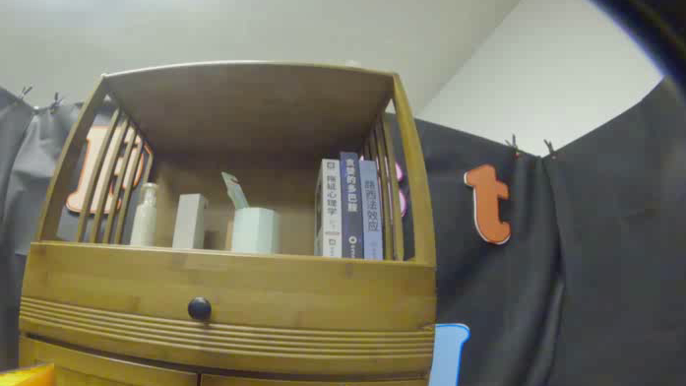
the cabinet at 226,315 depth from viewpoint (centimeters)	32.1
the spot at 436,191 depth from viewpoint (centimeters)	123.1
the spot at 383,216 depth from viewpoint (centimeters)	71.5
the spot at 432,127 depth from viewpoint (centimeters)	141.0
